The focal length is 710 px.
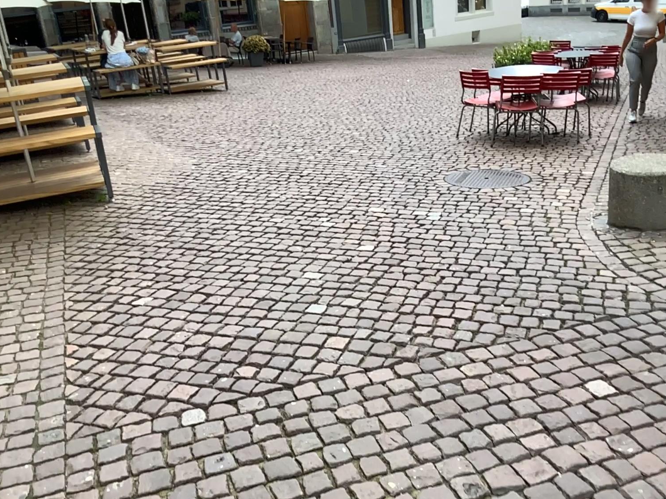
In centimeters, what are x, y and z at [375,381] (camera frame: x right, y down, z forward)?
(17, 53, 282)

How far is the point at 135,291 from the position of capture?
3922mm

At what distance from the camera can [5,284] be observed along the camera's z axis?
419 cm

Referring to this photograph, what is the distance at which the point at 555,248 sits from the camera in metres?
4.22

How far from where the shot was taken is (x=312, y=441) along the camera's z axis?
2462 millimetres

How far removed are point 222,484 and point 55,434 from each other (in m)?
0.76

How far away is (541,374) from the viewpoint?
2780mm

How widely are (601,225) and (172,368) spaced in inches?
118

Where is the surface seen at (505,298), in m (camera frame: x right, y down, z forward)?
(0.87, 0.25, 3.54)

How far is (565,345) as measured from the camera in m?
3.01

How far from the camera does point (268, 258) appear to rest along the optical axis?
431 centimetres

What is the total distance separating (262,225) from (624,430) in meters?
3.11

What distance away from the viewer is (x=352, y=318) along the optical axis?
134 inches

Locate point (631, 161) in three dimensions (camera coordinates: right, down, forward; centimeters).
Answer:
(194, -57, 451)

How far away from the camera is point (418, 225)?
15.8ft

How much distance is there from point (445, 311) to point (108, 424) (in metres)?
1.61
